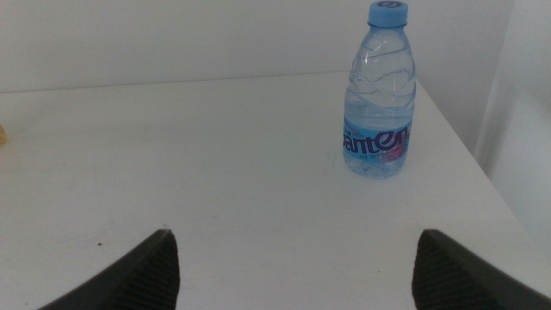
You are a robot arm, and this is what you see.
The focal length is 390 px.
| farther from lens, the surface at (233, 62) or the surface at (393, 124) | The surface at (233, 62). |
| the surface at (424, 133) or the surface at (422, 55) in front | The surface at (424, 133). |
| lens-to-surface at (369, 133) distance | 37.6cm. |
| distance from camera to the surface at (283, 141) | 47.4cm. |
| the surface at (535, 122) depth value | 54.9cm. |
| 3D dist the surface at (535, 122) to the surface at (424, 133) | 20.1cm. |
